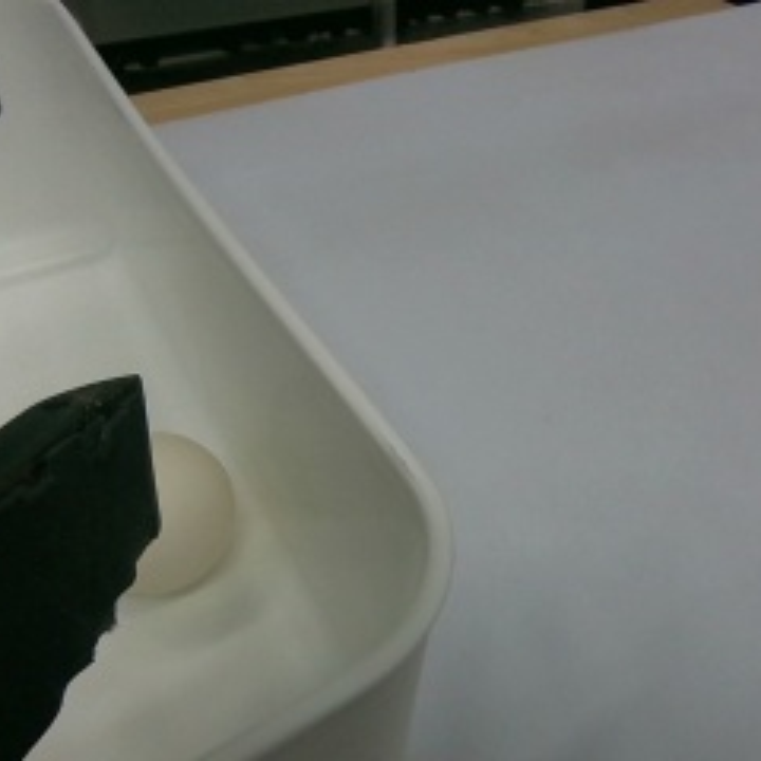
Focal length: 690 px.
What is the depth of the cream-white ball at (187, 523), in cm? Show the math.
Physical size ≈ 3.8 cm
Opposite edges: (178, 590), (199, 446)
Apparent size = √((199 − 178)² + (590 − 446)²) = 146 px
Distance from the camera = focal length × physical size ÷ apparent size = 690 × 3.8 ÷ 146 = 18.0 cm
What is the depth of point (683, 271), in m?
0.298
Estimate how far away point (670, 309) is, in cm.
27.8
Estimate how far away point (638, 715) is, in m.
0.164
